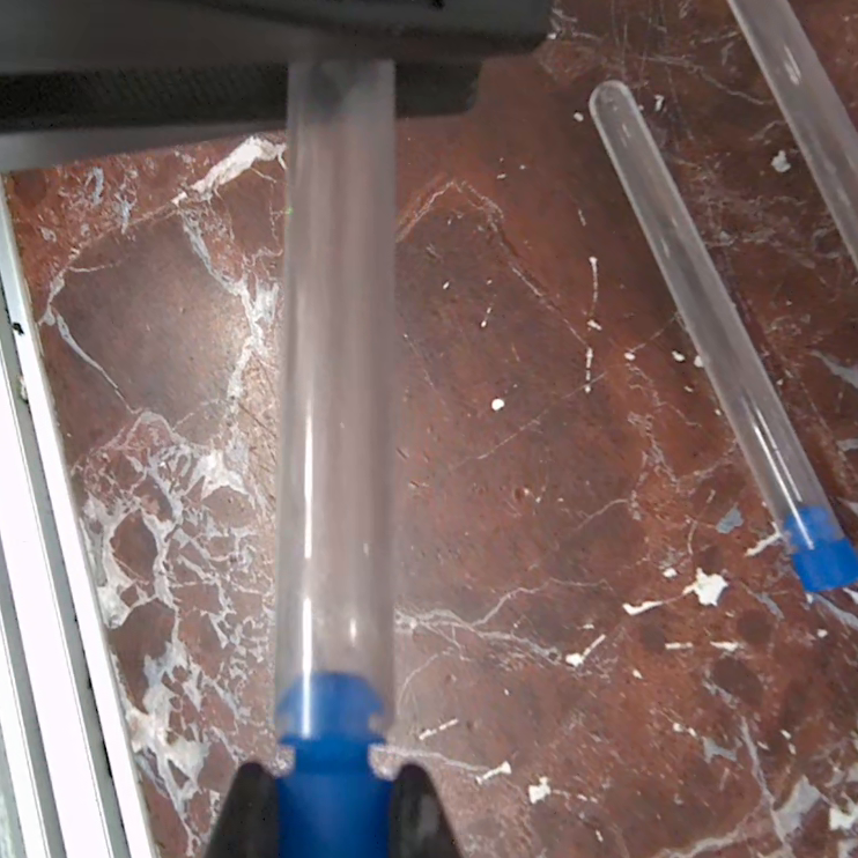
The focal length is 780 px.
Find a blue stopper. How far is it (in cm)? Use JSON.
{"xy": [330, 790], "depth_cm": 9.1}
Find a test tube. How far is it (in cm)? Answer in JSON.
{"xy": [823, 554], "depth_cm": 22.2}
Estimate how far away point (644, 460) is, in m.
0.253
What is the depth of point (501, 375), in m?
0.273
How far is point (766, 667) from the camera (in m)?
0.234
